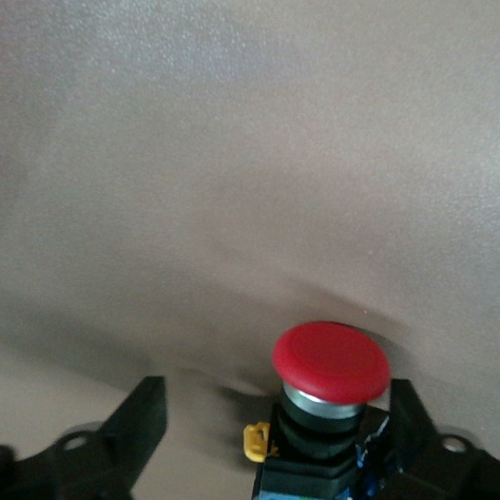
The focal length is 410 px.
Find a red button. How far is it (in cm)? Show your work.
Position in the image: (325, 360)
Opposite edges: (277, 343), (388, 380)
Apparent size = sqrt((388 - 277)^2 + (380 - 343)^2) = 117 px
Real size ≈ 3.7 cm
Distance = focal length * real size / apparent size = 410 * 3.7 / 117 = 13.0 cm
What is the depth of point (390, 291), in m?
0.145
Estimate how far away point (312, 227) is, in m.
0.138
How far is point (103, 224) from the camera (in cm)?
13.9
